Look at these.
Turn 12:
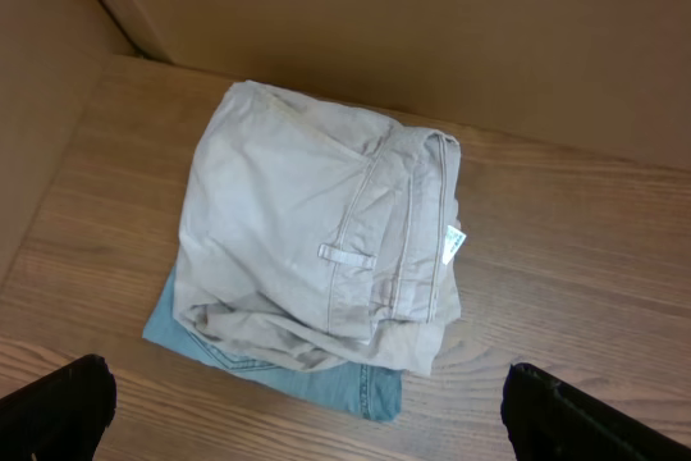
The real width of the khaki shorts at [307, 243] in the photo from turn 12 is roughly 29.2 centimetres.
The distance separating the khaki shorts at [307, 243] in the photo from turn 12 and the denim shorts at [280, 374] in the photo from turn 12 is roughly 12.8 centimetres.
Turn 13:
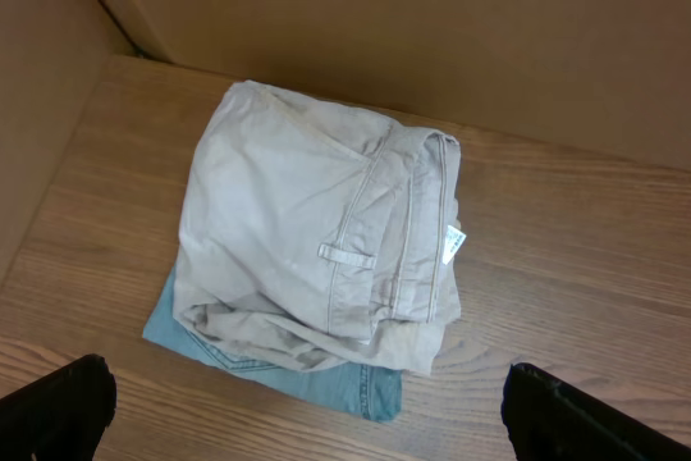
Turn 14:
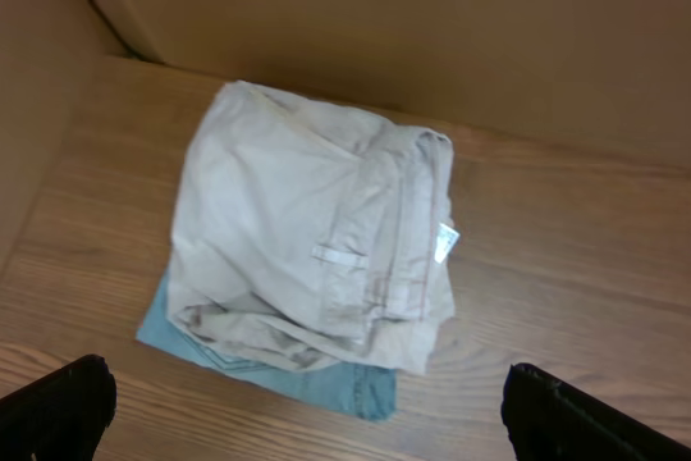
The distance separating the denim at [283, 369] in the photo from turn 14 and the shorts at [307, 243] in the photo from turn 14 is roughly 12.0 centimetres.
